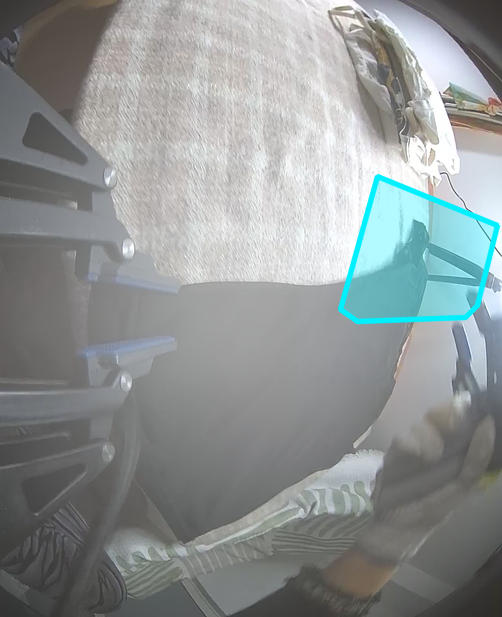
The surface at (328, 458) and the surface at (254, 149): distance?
The distance is about 46.3 cm.

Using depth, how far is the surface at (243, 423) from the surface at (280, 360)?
approx 6.1 cm

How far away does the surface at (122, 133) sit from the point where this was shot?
The camera is 8.2 cm from the surface at (122, 133).

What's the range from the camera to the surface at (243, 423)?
Approximately 18.2 cm.

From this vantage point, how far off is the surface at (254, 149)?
The camera is 12.0 cm from the surface at (254, 149).

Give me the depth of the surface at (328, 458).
It's 35.1 cm away.

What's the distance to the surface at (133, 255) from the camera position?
I'd say 7.9 cm.

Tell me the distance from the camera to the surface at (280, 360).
I'd say 18.2 cm.

